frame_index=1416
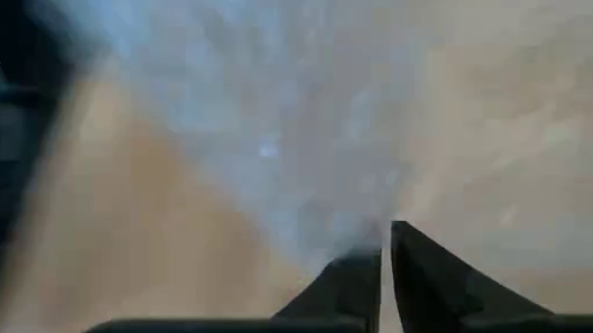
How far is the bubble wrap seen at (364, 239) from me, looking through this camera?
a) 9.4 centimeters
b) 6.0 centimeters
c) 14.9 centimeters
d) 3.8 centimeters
a) 9.4 centimeters
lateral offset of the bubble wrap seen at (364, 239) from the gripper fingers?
0.7 centimeters to the left
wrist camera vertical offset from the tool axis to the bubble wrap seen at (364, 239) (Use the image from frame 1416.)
0.9 centimeters up
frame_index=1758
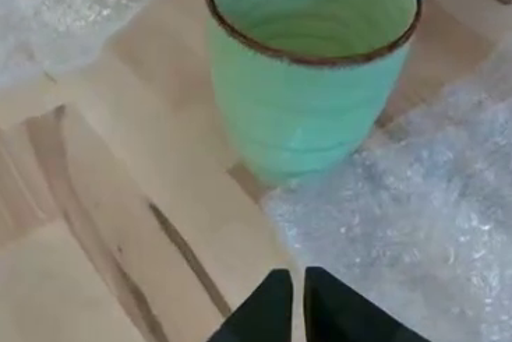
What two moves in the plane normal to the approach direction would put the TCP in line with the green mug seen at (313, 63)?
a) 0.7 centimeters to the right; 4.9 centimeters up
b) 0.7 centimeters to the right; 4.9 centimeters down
a) 0.7 centimeters to the right; 4.9 centimeters up
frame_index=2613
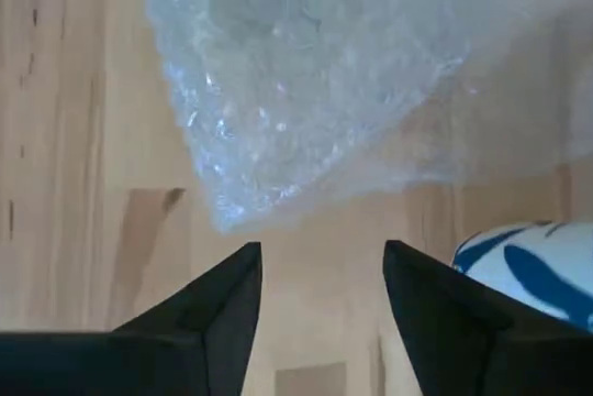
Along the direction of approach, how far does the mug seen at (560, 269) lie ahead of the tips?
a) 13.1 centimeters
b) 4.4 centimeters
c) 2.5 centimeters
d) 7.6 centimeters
b) 4.4 centimeters
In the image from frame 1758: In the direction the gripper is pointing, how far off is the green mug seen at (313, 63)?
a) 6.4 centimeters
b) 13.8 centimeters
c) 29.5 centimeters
a) 6.4 centimeters
